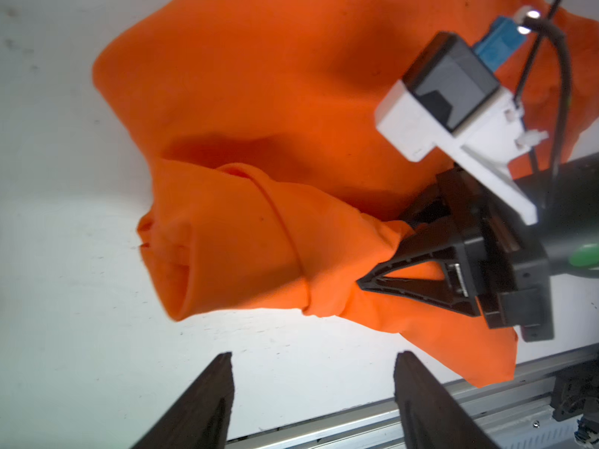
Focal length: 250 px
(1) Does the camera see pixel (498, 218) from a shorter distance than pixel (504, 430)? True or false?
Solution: True.
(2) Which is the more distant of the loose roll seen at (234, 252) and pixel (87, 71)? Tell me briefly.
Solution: That's pixel (87, 71).
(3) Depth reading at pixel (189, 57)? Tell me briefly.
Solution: Somewhere near 6.1 inches.
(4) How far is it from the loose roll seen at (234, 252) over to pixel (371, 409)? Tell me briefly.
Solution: Just about 9.7 inches.
